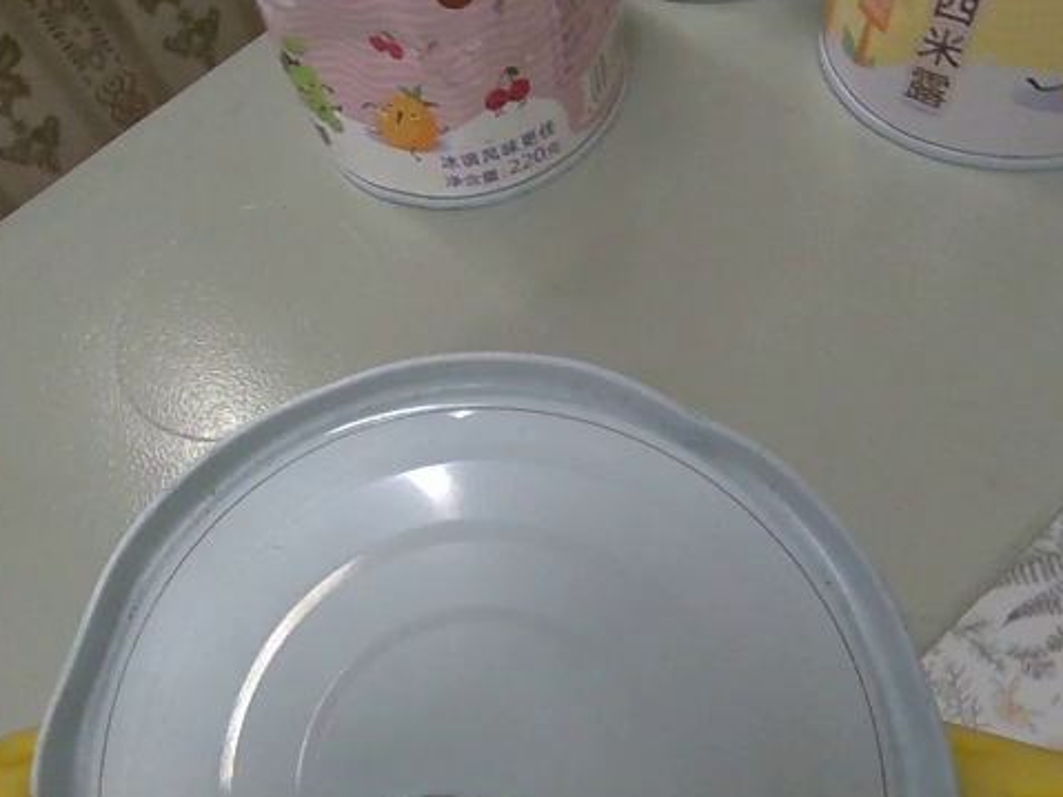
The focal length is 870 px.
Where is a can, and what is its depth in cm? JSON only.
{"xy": [442, 21], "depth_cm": 14.6}
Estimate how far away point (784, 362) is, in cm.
16.0
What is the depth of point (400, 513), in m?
0.076
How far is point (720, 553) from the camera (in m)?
0.073
